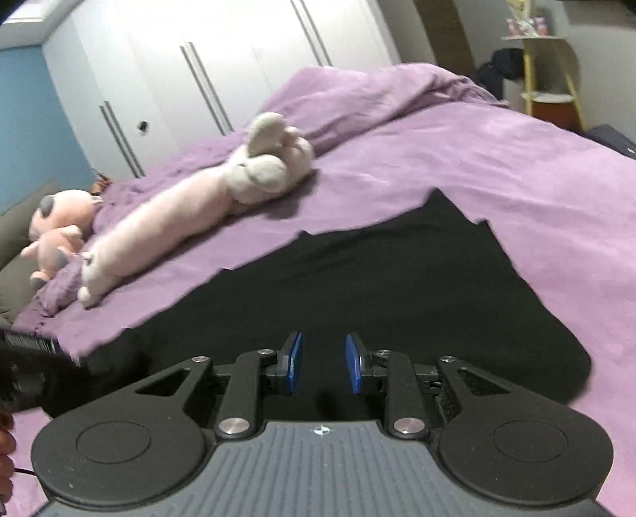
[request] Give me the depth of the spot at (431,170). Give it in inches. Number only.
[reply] 15.3
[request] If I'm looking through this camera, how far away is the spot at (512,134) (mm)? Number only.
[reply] 398
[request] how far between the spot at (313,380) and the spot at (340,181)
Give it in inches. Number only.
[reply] 15.1
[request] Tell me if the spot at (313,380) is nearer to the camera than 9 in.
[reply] Yes
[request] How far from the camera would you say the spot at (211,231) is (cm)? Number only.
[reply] 57.1
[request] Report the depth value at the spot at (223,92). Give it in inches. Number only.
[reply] 65.6
